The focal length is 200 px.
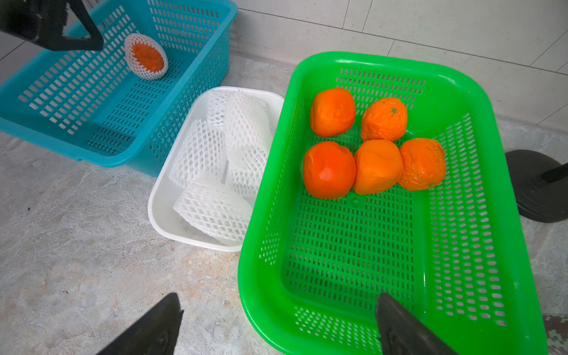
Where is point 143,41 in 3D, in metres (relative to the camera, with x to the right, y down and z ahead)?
(-0.250, -0.260, 0.379)

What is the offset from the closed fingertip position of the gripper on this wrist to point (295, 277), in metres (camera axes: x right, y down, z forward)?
(0.027, 0.065, 0.182)

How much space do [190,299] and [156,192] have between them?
144mm

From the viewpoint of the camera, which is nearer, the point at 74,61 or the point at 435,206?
the point at 435,206

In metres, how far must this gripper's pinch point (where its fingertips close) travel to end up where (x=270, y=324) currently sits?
0.10

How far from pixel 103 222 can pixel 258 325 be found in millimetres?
307

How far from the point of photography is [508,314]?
7.49 inches

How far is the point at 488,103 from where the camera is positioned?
0.27 meters

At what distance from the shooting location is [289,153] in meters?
0.28

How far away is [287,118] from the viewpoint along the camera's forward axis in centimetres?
27.0

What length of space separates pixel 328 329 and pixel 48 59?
55.4 cm

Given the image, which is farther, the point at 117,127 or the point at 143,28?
the point at 143,28

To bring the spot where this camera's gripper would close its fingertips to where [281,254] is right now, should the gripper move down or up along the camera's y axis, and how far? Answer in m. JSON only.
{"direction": "down", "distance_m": 0.039}

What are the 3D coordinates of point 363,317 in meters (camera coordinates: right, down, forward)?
(0.114, 0.155, 0.257)

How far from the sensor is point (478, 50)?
0.34 m

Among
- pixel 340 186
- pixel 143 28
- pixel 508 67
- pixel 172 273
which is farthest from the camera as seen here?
pixel 143 28

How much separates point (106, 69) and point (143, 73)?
0.07 metres

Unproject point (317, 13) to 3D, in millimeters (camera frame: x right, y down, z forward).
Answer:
(81, -310, 379)

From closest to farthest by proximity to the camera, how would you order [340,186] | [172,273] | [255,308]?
[255,308]
[340,186]
[172,273]

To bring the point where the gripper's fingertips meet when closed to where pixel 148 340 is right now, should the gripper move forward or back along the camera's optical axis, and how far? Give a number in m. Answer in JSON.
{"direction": "back", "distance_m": 0.025}

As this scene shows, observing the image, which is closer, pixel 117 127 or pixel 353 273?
pixel 353 273

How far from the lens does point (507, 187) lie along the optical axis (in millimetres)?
225

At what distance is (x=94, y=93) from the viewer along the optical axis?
39.0cm

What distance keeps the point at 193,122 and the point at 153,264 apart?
207 millimetres

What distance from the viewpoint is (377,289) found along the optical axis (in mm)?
273

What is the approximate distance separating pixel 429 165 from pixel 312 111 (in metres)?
0.18

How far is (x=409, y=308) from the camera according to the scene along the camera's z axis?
10.29 inches
